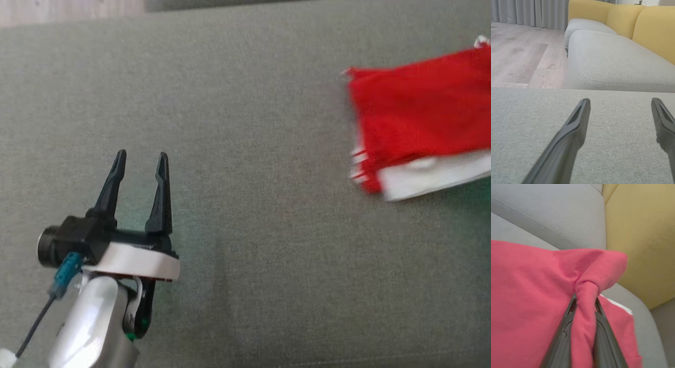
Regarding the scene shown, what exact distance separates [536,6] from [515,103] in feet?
11.326

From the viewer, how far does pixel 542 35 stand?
2.705 metres

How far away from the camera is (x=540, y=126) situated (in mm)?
245

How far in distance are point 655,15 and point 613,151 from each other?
4.067 ft

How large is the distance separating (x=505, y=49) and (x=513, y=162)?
187.7 centimetres

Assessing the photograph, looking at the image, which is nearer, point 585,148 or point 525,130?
point 585,148

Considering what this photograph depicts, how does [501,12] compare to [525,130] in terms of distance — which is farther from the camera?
[501,12]

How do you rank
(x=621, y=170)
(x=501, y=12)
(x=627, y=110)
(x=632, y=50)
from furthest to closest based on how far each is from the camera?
(x=501, y=12) > (x=632, y=50) > (x=627, y=110) > (x=621, y=170)

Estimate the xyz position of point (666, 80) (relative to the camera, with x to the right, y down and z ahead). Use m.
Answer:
(0.328, -0.045, 0.557)

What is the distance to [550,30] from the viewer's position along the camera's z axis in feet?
10.671

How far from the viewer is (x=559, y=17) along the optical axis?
334.4 centimetres

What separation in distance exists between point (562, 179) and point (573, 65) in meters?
0.676

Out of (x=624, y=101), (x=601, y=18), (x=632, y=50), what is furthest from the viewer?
(x=601, y=18)

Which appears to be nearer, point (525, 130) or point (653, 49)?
point (525, 130)

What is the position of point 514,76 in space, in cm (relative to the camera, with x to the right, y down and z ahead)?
(-48.8, -11.5, 126.2)

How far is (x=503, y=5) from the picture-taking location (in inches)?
125.84

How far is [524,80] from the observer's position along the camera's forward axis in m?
1.219

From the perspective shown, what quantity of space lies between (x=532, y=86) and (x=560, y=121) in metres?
0.948

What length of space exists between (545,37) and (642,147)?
2.614 m

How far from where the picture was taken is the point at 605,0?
10.632ft

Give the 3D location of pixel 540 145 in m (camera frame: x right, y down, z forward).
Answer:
(-0.052, 0.068, 0.212)

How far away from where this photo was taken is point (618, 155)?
19.4cm

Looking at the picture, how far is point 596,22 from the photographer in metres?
2.279
